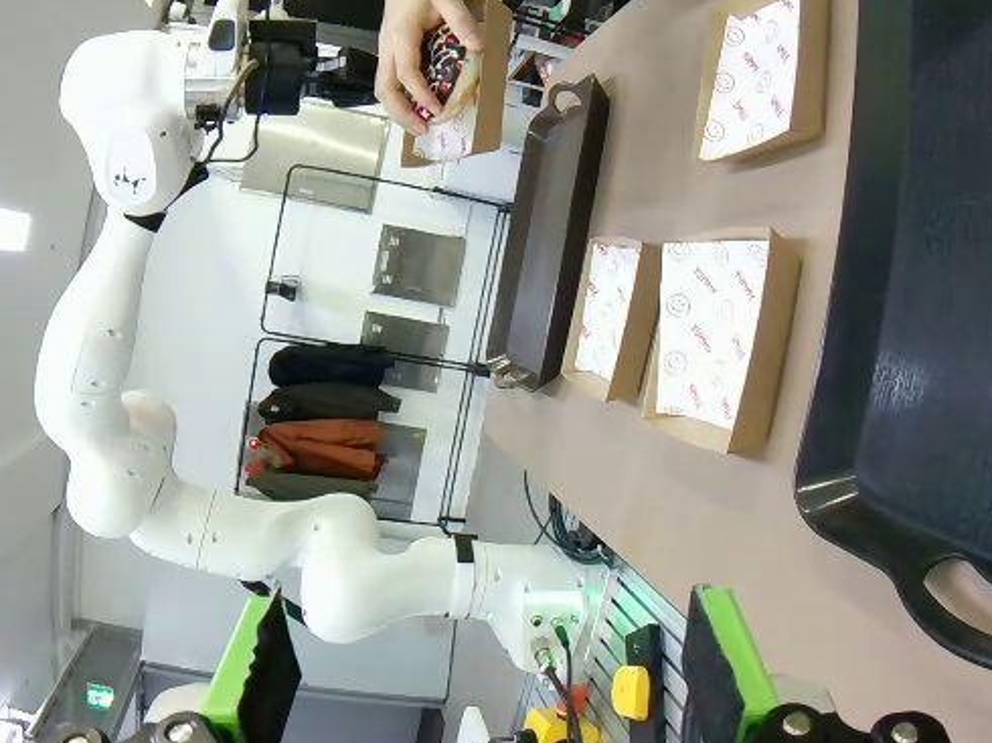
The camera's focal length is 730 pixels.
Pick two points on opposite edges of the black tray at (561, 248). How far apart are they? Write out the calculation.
True size ≈ 40.8 cm
Edge pixels: (520, 385), (574, 86)
Size in the image = sqrt((574 - 520)^2 + (385 - 86)^2) = 304 px
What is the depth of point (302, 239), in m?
4.28
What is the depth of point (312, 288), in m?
4.30
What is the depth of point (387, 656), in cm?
427.6
